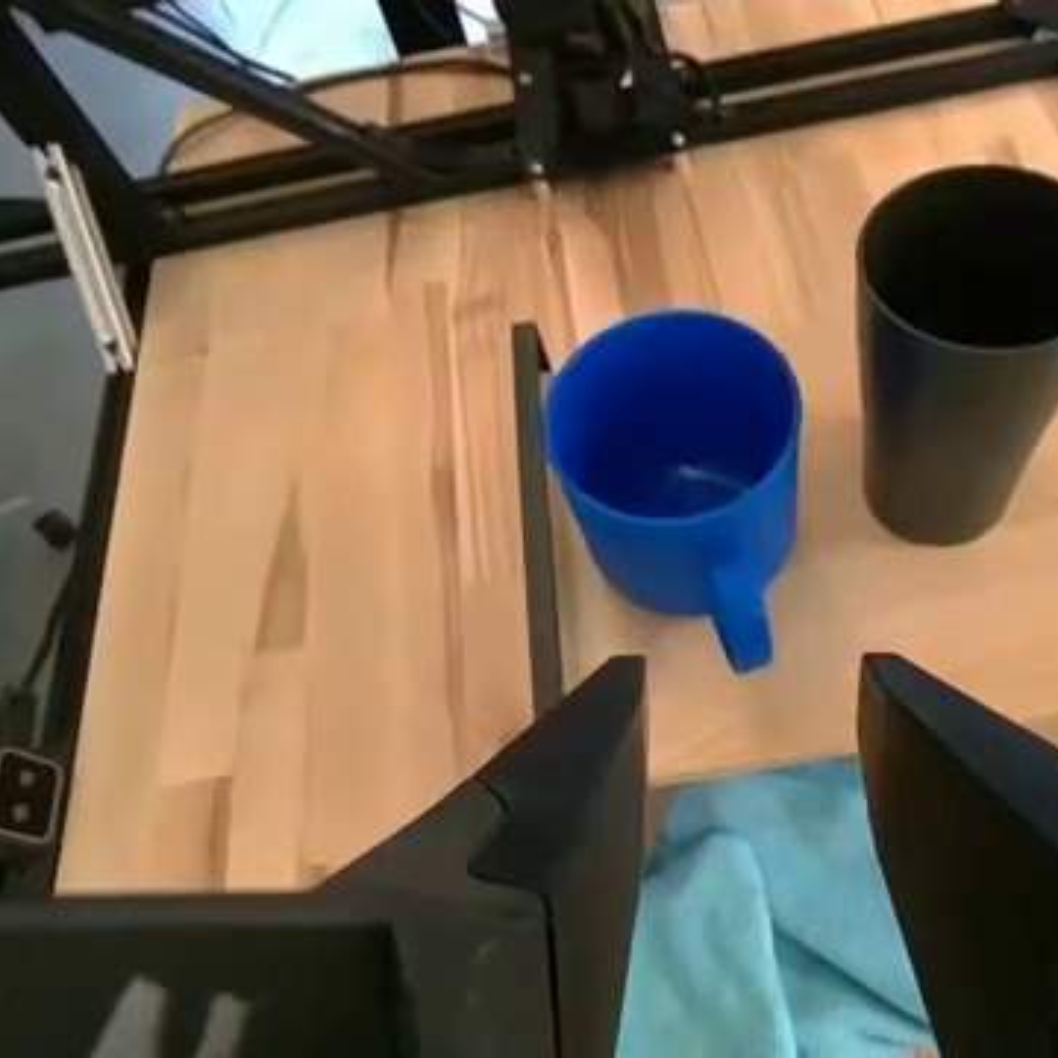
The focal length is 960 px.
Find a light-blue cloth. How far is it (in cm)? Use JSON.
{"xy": [727, 880], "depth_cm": 42.3}
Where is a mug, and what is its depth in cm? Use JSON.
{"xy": [671, 456], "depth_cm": 38.8}
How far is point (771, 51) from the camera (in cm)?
75.8
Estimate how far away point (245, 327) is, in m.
0.70
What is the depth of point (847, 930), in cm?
42.7
